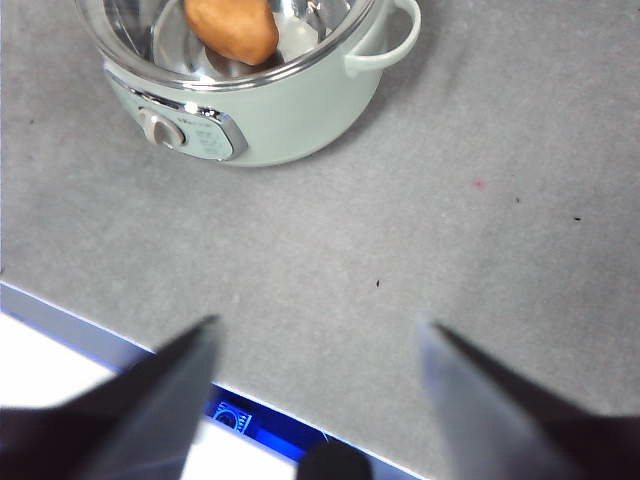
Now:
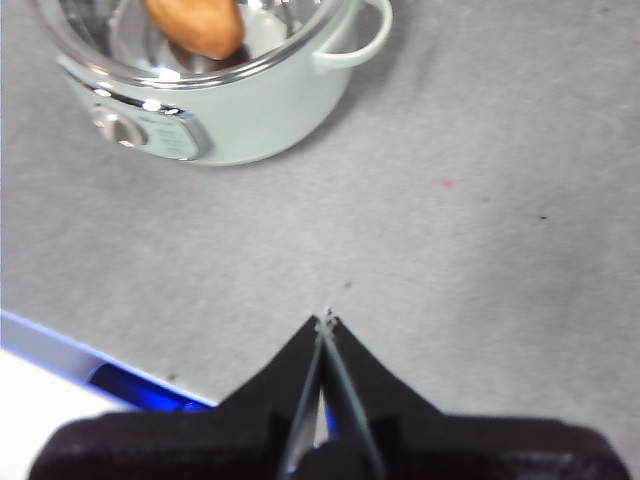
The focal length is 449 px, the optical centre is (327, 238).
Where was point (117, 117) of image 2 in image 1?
[158, 119]
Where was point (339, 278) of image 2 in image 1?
[369, 276]
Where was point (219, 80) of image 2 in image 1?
[254, 82]
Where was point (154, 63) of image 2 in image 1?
[193, 68]
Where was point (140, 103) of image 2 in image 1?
[179, 105]
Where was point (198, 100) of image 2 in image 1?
[234, 102]
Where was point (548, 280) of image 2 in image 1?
[582, 281]
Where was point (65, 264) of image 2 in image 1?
[108, 260]
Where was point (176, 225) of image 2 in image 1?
[212, 224]
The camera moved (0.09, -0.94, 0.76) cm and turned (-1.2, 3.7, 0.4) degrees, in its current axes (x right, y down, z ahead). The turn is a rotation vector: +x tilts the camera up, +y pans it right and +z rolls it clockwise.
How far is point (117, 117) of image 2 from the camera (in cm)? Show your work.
In image 1: (158, 119)
Lens distortion: small
Corrected for the turn = (158, 119) rotated by (1.2, -3.7, -0.4) degrees = (122, 107)
Disparity in y = 107 - 117 = -10 px
Pixels from centre = 107 - 238 = -131 px
Depth = (focal length * move down - pixels from centre * move ahead) / disparity = (449 * (-0.94) - (-131) * 0.76) / (-10) = (-422.06 - (-99.56)) / (-10) = -322.5 / (-10) = 32.2 cm
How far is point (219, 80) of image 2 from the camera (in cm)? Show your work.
In image 1: (254, 82)
Lens distortion: small
Corrected for the turn = (254, 82) rotated by (1.2, -3.7, -0.4) degrees = (222, 70)
Disparity in y = 70 - 80 = -10 px
Pixels from centre = 70 - 238 = -168 px
Depth = (focal length * move down - pixels from centre * move ahead) / disparity = (449 * (-0.94) - (-168) * 0.76) / (-10) = (-422.06 - (-127.68)) / (-10) = -294.38 / (-10) = 29.4 cm
